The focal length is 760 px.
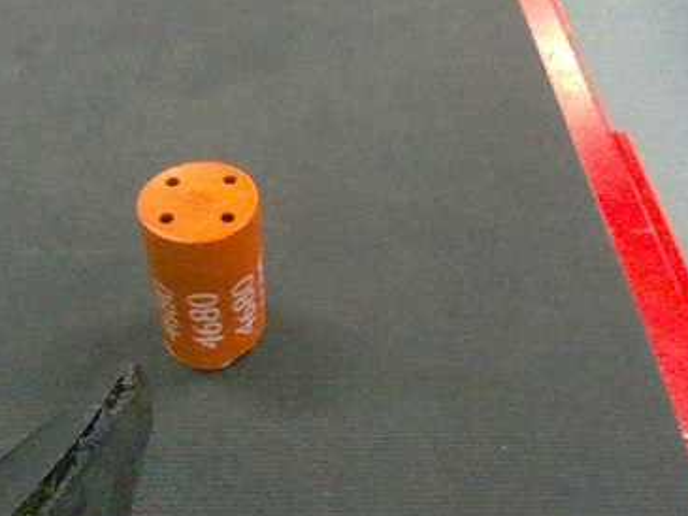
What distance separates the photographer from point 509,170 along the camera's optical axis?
1.400 feet

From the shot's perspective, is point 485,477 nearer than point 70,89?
Yes

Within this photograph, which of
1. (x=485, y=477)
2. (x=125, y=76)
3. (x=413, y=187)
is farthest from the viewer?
(x=125, y=76)

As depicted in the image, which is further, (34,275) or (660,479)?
(34,275)

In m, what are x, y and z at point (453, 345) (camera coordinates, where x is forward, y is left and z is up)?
(0.335, -0.049, -0.039)

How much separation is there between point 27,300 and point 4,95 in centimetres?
17.3

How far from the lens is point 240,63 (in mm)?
492

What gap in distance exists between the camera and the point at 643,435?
0.307m

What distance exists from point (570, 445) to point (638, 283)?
11.2 cm

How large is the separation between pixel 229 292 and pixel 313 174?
0.145 m

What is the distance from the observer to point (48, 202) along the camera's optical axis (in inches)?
15.23

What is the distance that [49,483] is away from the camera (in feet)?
0.260

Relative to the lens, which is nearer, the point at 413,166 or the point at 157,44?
the point at 413,166

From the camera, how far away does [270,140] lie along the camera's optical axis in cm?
43.4

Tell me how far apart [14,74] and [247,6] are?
17.1 cm

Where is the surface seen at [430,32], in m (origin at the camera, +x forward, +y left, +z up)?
(0.538, -0.063, 0.164)

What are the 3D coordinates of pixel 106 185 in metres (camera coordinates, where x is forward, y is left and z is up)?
(0.399, 0.124, 0.038)

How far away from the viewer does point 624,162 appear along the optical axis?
1.473 ft

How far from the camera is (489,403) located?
314 mm

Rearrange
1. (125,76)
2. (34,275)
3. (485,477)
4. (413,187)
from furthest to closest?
(125,76), (413,187), (34,275), (485,477)

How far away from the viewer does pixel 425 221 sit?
1.286ft

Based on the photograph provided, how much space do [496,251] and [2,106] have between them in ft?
0.972

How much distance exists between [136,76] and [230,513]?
298 mm
